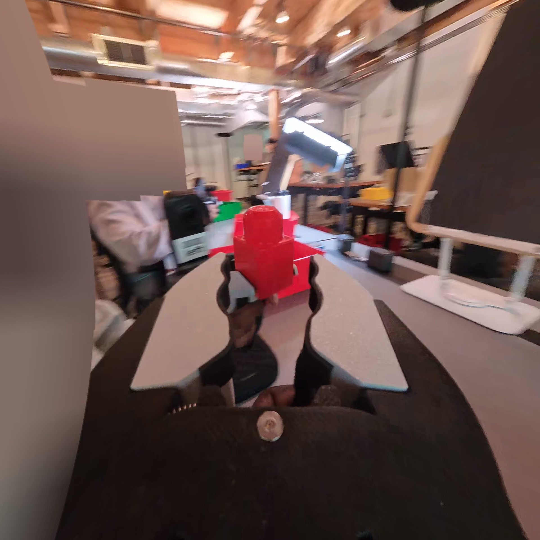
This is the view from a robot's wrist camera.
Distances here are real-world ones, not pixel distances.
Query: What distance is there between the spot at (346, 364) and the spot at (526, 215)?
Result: 57cm
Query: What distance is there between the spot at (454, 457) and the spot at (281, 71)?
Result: 642cm
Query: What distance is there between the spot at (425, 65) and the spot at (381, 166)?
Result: 280cm
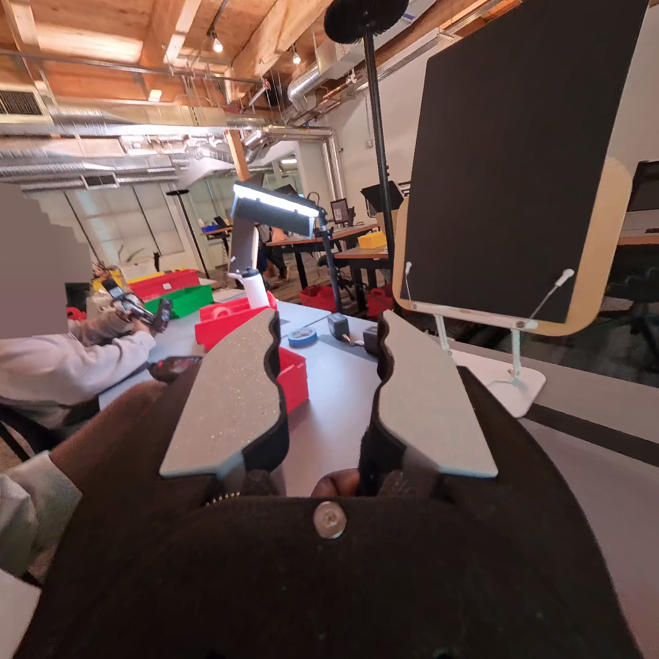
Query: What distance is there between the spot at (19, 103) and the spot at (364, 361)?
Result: 481cm
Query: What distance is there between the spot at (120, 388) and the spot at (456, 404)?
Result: 98cm
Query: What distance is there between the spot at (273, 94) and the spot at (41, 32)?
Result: 294cm
